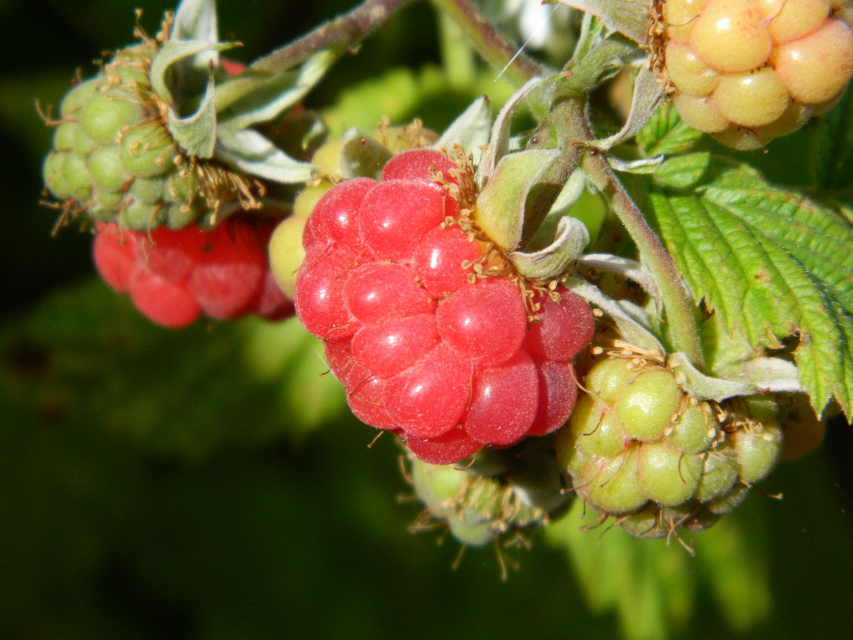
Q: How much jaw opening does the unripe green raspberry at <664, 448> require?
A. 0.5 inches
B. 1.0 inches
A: A
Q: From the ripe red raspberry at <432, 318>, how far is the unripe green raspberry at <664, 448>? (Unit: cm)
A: 1.7 centimetres
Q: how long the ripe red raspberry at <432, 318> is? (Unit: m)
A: 0.019 metres
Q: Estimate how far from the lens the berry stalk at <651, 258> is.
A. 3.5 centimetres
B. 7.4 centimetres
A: B
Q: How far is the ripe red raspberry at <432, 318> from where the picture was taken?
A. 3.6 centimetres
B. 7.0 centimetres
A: B
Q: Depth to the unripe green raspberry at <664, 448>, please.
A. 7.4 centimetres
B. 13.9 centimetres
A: A
